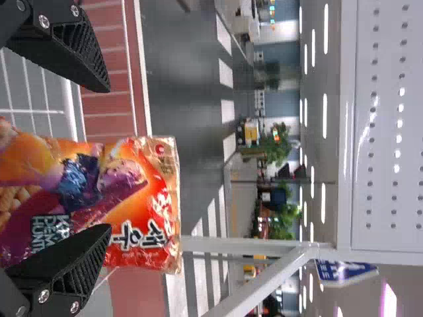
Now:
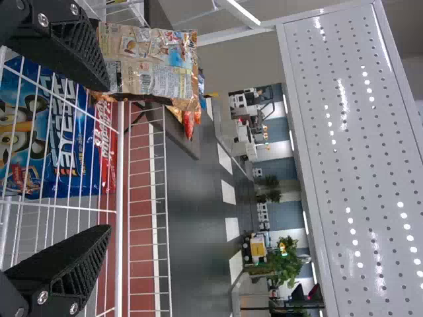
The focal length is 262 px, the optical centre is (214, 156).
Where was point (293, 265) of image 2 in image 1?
[283, 149]
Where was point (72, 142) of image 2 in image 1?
out of view
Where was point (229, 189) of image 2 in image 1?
[227, 71]
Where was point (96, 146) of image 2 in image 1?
out of view
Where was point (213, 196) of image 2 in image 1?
[210, 79]
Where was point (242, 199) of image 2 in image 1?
[240, 84]
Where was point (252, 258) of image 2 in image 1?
[246, 140]
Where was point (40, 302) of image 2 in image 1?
on the gripper
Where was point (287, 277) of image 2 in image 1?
[276, 158]
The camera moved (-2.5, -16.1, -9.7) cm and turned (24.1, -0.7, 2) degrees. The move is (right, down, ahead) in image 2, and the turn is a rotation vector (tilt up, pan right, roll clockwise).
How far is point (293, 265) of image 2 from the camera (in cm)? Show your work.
In image 1: (283, 149)
Lens distortion: small
Corrected for the turn = (283, 149) rotated by (-24.1, 0.7, -2) degrees = (294, 262)
Parallax in y = 262 - 265 = -3 px, too small to triangulate
Estimated depth ≈ 694.0 cm
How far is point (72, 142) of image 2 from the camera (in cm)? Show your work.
In image 1: out of view, so can't triangulate
Estimated depth ≈ 45.9 cm
